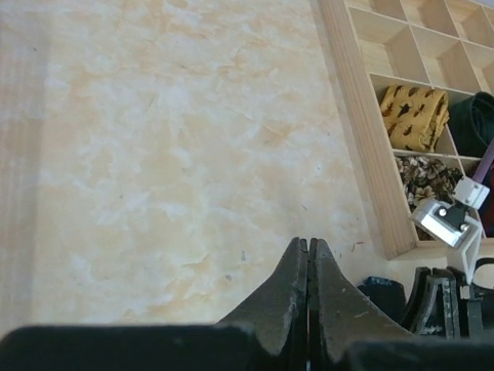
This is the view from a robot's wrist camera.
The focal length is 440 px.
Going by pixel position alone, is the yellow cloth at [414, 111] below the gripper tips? No.
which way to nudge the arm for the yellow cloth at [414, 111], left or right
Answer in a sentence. Pretty sure it's right.
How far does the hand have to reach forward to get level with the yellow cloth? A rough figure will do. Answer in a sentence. It's 33 cm.
